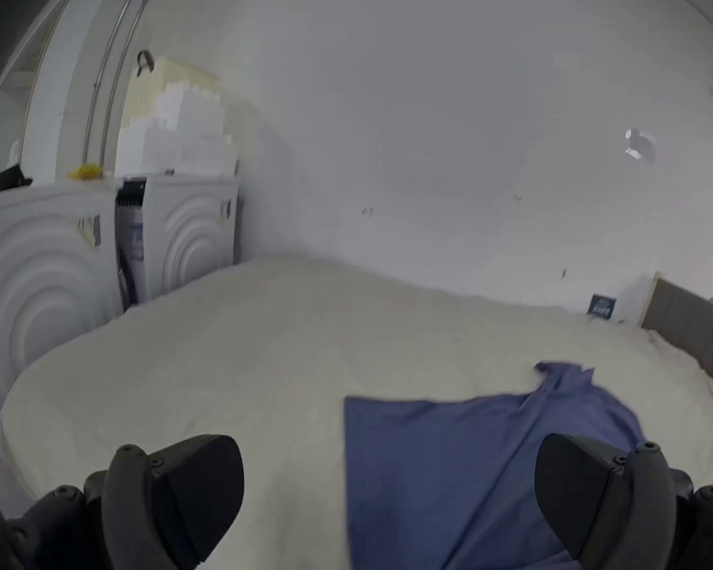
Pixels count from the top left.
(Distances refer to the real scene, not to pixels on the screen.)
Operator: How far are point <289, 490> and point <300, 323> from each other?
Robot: 0.442 meters
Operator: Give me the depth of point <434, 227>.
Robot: 1.227 meters
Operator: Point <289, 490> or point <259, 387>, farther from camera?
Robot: Point <259, 387>
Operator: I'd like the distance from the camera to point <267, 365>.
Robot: 0.528 meters
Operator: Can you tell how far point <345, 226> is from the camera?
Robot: 1.302 meters
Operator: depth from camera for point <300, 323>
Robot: 0.703 meters
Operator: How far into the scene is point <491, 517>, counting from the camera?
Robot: 0.253 meters
